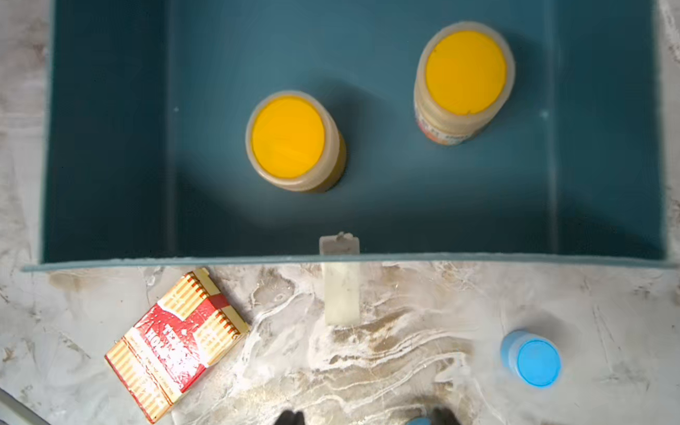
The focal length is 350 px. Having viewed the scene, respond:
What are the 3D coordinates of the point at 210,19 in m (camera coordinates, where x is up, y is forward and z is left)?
(0.085, 0.176, 0.060)

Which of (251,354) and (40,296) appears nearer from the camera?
(251,354)

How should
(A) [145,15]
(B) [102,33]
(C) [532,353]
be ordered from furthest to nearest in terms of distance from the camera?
(C) [532,353] > (A) [145,15] > (B) [102,33]

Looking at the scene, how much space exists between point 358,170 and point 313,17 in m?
0.070

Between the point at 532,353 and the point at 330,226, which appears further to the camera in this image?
the point at 532,353

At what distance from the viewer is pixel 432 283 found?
0.919 feet

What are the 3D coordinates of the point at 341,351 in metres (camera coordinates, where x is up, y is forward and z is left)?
(-0.106, 0.282, -0.002)

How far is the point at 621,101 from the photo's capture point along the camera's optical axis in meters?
0.103

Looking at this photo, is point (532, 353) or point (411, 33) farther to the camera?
point (532, 353)

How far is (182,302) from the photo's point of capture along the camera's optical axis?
289 mm

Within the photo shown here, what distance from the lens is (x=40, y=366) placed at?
1.050 ft

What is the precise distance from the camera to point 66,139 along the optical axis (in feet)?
0.414

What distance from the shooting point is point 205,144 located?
17.3 centimetres

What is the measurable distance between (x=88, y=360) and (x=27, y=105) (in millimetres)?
236

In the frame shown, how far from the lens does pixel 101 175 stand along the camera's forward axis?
139mm

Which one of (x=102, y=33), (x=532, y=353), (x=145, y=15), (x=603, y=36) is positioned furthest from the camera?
(x=532, y=353)

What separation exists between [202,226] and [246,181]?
29 millimetres

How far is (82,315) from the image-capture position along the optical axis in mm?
322

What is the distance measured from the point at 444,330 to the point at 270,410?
15.2 cm

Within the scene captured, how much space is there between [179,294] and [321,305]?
113 millimetres

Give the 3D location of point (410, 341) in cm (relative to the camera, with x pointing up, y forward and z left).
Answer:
(-9.8, 27.5, -5.7)

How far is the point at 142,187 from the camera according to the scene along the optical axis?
15.9 centimetres

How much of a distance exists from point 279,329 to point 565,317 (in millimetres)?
230
